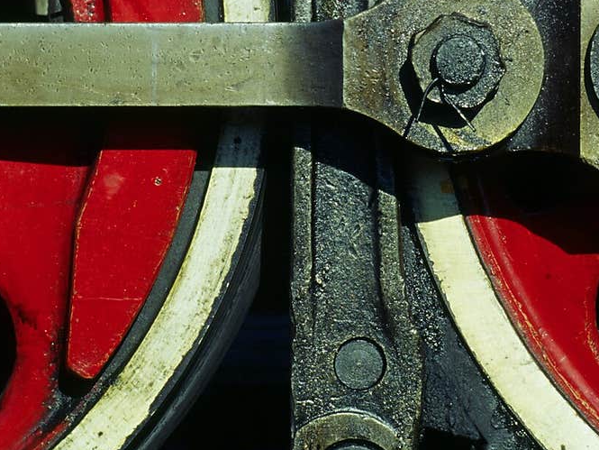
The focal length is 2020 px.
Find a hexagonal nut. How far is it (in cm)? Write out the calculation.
Position in the image: (457, 60)
Endpoints: (431, 23), (485, 101)
Span in the image = √((485 - 431)² + (101 - 23)²) = 95 px
Actual span ≈ 11.2 cm
Depth = focal length × actual span / span in the image = 2020 × 11.2 / 95 = 238.1 cm
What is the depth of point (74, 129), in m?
2.543
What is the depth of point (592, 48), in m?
2.372
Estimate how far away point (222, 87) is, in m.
2.406
